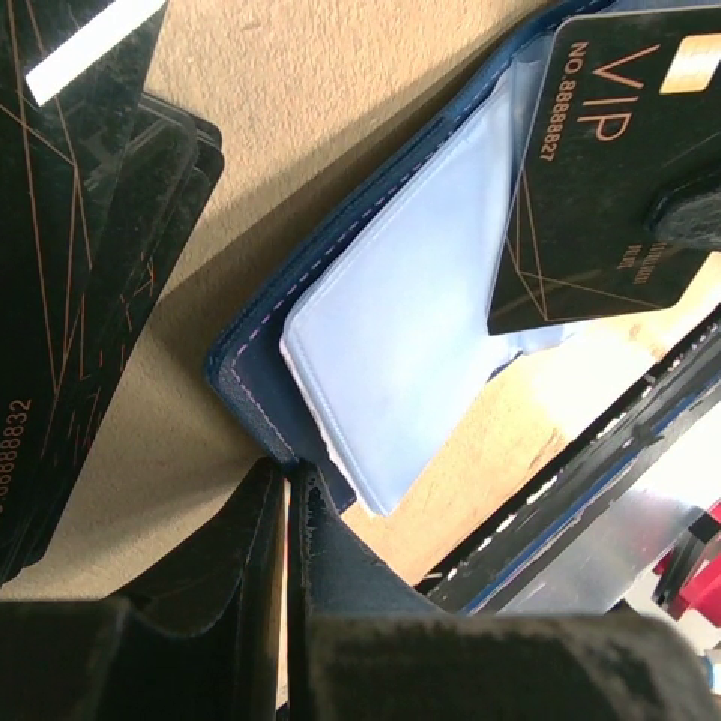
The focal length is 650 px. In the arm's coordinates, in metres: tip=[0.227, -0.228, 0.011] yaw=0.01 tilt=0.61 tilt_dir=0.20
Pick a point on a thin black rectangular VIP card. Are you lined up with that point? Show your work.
Thin black rectangular VIP card: pixel (672, 83)
Spot straight below the gripper: (287, 472)
Offset right in the image ≈ 0.075 m
Offset up in the image ≈ 0.078 m
Image right, in the arm's axes = (cos(yaw), sin(yaw)) = (cos(0.01), sin(0.01)) = (1.000, 0.010)
Image up, in the arm's axes = (-sin(yaw), cos(yaw)) = (-0.010, 1.000)
Move = offset right × image right + offset up × image up = 0.075 × (1.000, 0.010) + 0.078 × (-0.010, 1.000) = (0.074, 0.079) m
New position = tip + move = (0.227, -0.228) + (0.074, 0.079) = (0.301, -0.149) m
Distance to move = √(0.074² + 0.079²) = 0.108 m
Lined up (within 0.02 m)? 0.108 ≥ 0.02, so no
